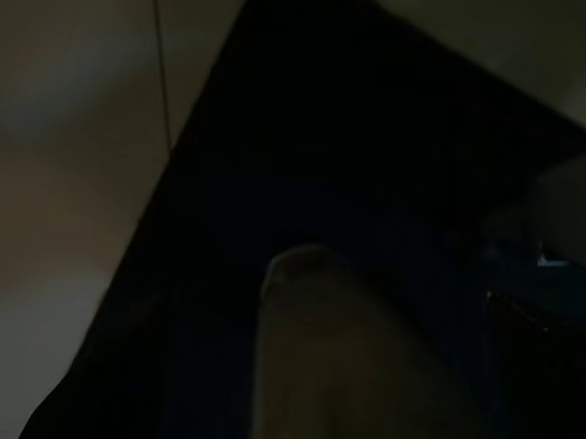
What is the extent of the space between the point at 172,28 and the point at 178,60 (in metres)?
0.032

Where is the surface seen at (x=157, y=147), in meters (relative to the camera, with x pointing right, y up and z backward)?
(-0.144, 0.076, -0.560)

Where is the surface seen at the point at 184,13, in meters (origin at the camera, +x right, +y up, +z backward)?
(-0.112, 0.213, -0.551)

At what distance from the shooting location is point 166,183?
56.8 centimetres

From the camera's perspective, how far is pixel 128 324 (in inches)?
3.48

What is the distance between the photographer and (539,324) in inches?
3.47

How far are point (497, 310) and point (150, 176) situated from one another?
0.502 metres

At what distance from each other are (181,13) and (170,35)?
0.083 ft

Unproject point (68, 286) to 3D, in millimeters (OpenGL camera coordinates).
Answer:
(-242, -73, -561)

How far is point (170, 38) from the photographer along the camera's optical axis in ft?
1.807

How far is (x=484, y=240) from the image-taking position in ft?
2.007

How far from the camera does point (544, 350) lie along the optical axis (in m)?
0.085

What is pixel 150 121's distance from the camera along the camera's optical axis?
0.556 meters

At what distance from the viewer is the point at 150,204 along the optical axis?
568mm

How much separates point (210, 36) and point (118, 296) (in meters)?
0.296

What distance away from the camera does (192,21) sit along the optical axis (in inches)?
21.75
